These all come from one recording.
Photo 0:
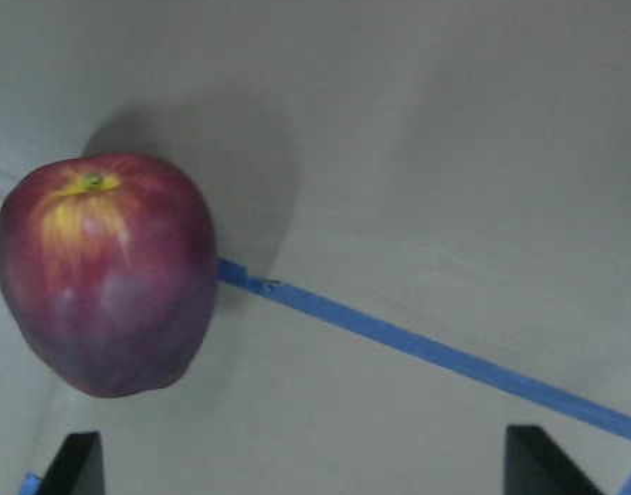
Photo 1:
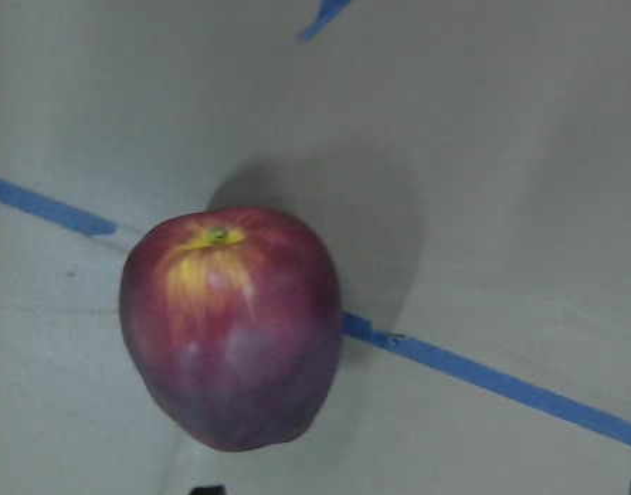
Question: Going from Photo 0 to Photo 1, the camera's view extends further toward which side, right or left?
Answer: left

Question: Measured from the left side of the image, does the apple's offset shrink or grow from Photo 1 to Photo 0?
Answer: shrink

